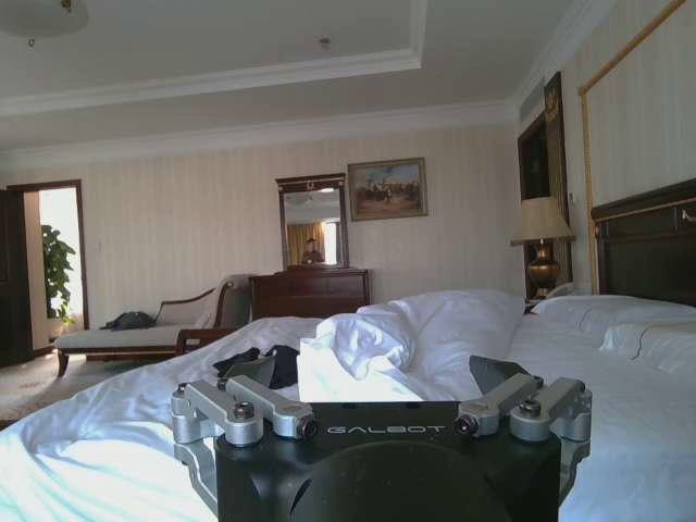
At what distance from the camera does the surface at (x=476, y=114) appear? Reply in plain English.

Roughly 4.32 meters from the viewpoint.

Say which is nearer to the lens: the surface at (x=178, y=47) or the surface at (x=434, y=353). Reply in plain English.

the surface at (x=434, y=353)

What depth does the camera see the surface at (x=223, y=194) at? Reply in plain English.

Its depth is about 4.65 meters.

